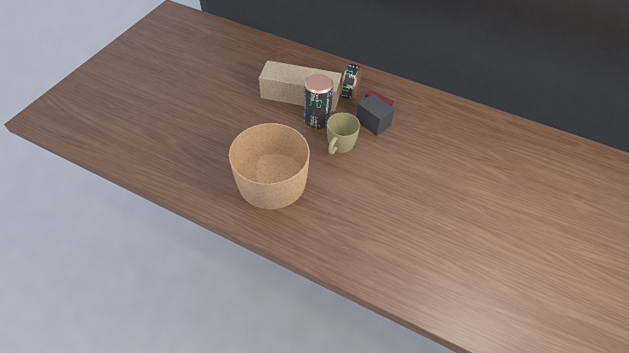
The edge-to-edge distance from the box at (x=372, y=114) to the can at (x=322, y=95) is 62 mm.
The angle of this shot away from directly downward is 37 deg.
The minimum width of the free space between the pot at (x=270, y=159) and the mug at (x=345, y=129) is 60 mm.
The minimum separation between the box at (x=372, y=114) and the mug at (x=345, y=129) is 42 mm.
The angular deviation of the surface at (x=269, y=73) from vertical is 90 deg.
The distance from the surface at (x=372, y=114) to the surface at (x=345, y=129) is 75 mm.
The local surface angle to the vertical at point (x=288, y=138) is 2 deg.
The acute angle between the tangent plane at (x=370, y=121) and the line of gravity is 0 deg.
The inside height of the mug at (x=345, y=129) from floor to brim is 61 mm.
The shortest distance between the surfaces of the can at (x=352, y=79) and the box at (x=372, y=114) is 42 mm.
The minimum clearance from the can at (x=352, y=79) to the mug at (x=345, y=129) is 93 mm.
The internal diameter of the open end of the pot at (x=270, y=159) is 161 mm.
